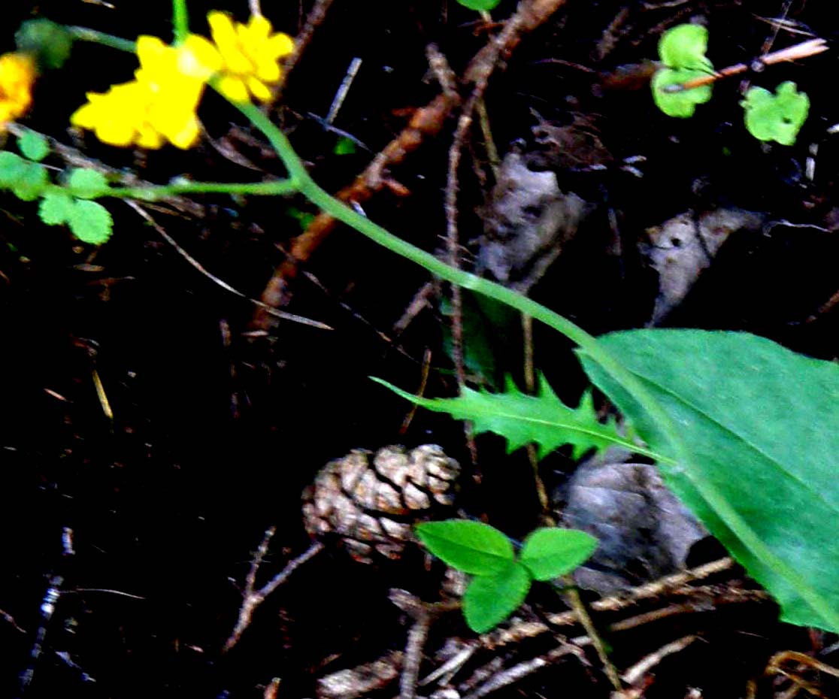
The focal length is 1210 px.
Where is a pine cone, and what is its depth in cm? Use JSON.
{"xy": [378, 497], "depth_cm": 28.3}
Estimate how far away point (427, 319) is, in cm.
29.6
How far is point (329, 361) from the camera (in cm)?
29.4
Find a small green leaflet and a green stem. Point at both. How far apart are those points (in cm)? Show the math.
Small green leaflet: at (527, 419), depth ≈ 26.5 cm
Green stem: at (205, 189), depth ≈ 22.9 cm
Difference in the image plane ≈ 7.8 cm
Depth difference = 26.5 − 22.9 = 3.6 cm
Distance = √(difference in the image plane² + depth difference²) = √(7.8² + 3.6²) = 8.6 cm
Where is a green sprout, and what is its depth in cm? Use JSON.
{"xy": [503, 563], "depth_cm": 26.3}
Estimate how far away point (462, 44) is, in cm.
29.7
